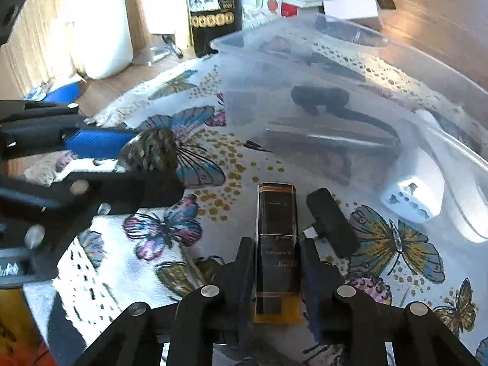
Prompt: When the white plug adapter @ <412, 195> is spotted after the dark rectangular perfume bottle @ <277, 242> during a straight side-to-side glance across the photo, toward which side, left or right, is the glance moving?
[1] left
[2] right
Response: 2

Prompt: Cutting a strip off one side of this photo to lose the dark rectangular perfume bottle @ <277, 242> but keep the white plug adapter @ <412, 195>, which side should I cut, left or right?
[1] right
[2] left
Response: 2

